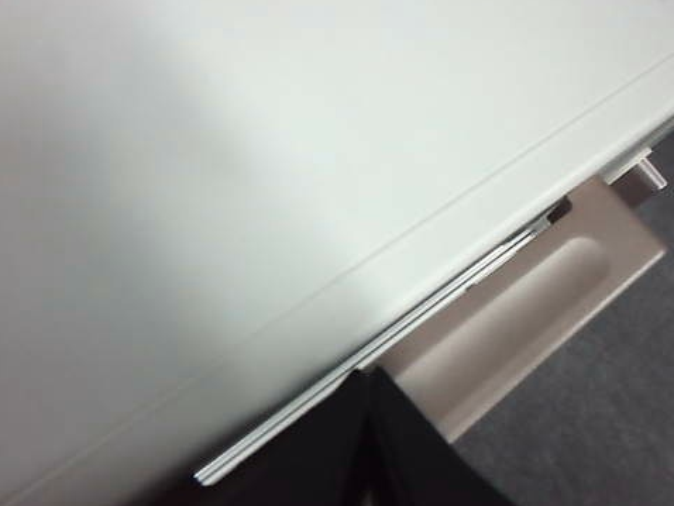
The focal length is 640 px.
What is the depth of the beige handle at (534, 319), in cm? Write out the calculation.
Actual span ≈ 2.1 cm
Edge pixels: (494, 274), (559, 346)
Span in the image = √((559 − 494)² + (346 − 274)²) = 97 px
Distance = focal length × actual span ÷ span in the image = 640 × 2.1 ÷ 97 = 13.9 cm
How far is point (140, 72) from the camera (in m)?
0.117
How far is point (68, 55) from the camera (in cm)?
11.5
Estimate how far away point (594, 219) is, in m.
0.156
